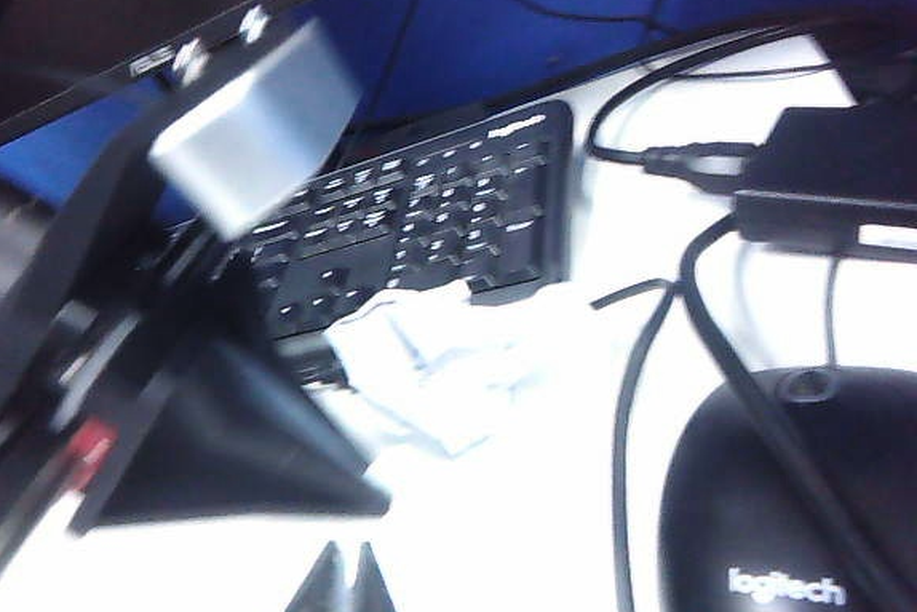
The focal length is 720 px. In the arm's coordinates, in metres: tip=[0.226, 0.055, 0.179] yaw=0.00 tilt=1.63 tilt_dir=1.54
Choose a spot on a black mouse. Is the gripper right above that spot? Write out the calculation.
Black mouse: pixel (789, 528)
Where the gripper would land: below the image
Gap right in the image ≈ 0.060 m
Gap up in the image ≈ 0.041 m
Image right, in the arm's axes = (cos(yaw), sin(yaw)) = (cos(0.00), sin(0.00)) = (1.000, 0.000)
Image up, in the arm's axes = (-sin(yaw), cos(yaw)) = (0.000, 1.000)
Move = gap right · image right + gap up · image up = 0.060 · (1.000, 0.000) + 0.041 · (0.000, 1.000) = (0.060, 0.041) m
Goal = tip + move = (0.226, 0.055) + (0.060, 0.041) = (0.286, 0.096) m
Length of the move = √(0.060² + 0.041²) = 0.073 m
Lined up (within 0.02 m)? 0.073 ≥ 0.02, so no
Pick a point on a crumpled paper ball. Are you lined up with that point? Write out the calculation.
Crumpled paper ball: pixel (438, 353)
Where the gripper would land: below the image
Gap right in the image ≈ -0.012 m
Gap up in the image ≈ 0.130 m
Image right, in the arm's axes = (cos(yaw), sin(yaw)) = (cos(0.00), sin(0.00)) = (1.000, 0.000)
Image up, in the arm's axes = (-sin(yaw), cos(yaw)) = (0.000, 1.000)
Move = gap right · image right + gap up · image up = -0.012 · (1.000, 0.000) + 0.130 · (0.000, 1.000) = (-0.012, 0.130) m
Goal = tip + move = (0.226, 0.055) + (-0.012, 0.130) = (0.214, 0.185) m
Length of the move = √((-0.012)² + 0.130²) = 0.131 m
Lined up (within 0.02 m)? 0.131 ≥ 0.02, so no
